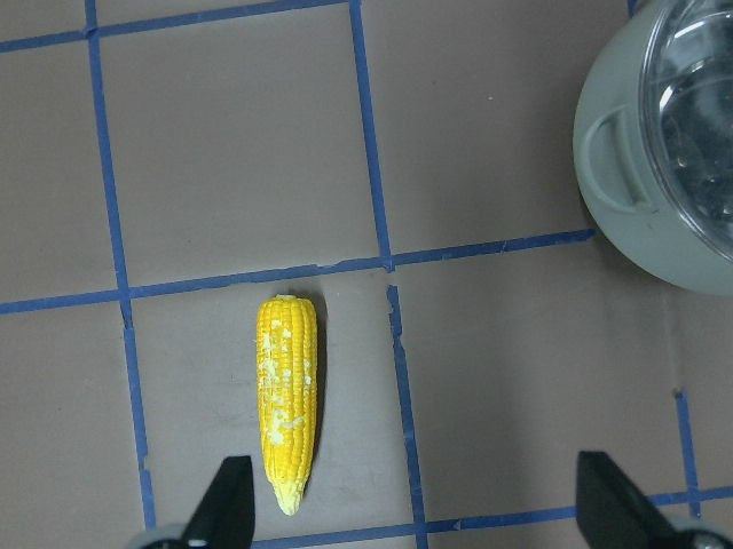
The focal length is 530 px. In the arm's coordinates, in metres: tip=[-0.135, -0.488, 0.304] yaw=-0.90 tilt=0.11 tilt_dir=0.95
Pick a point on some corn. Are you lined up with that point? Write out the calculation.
Corn: pixel (286, 317)
Going straight down, the gripper lands at: (395, 342)
Offset right in the picture ≈ -0.089 m
Offset up in the picture ≈ 0.027 m
Picture right, in the arm's axes = (cos(yaw), sin(yaw)) = (cos(-0.90), sin(-0.90)) = (0.622, -0.783)
Picture up, in the arm's axes = (-sin(yaw), cos(yaw)) = (0.783, 0.622)
Move = offset right * picture right + offset up * picture up = -0.089 * (0.622, -0.783) + 0.027 * (0.783, 0.622) = (-0.034, 0.086) m
New position = tip + move = (-0.135, -0.488) + (-0.034, 0.086) = (-0.169, -0.402) m
Distance to move = sqrt((-0.034)^2 + 0.086^2) = 0.092 m
Lined up (within 0.02 m)? 0.092 >= 0.02, so no
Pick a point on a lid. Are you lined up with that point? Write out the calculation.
Lid: pixel (688, 63)
Going straight down, the gripper lands at: (395, 342)
Offset right in the picture ≈ 0.229 m
Offset up in the picture ≈ 0.221 m
Picture right, in the arm's axes = (cos(yaw), sin(yaw)) = (cos(-0.90), sin(-0.90)) = (0.622, -0.783)
Picture up, in the arm's axes = (-sin(yaw), cos(yaw)) = (0.783, 0.622)
Move = offset right * picture right + offset up * picture up = 0.229 * (0.622, -0.783) + 0.221 * (0.783, 0.622) = (0.315, -0.042) m
New position = tip + move = (-0.135, -0.488) + (0.315, -0.042) = (0.180, -0.530) m
Distance to move = sqrt(0.315^2 + (-0.042)^2) = 0.318 m
Lined up (within 0.02 m)? 0.318 >= 0.02, so no
